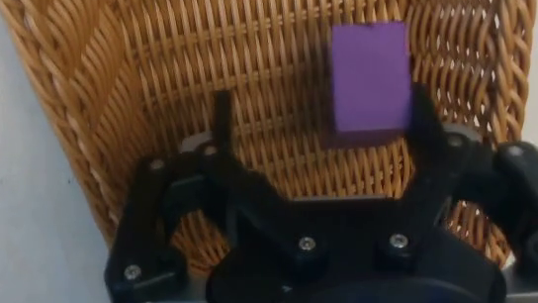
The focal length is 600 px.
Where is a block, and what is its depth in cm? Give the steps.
Pixel: (371, 76)
Endpoints: (332, 83), (410, 85)
Size in the image = √((410 - 332)² + (85 - 83)²) = 78 px
Physical size ≈ 2.5 cm
Depth = focal length × physical size / size in the image = 600 × 2.5 / 78 = 19.2 cm
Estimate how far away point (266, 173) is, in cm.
31.2
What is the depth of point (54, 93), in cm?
21.6
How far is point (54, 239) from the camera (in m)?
0.340
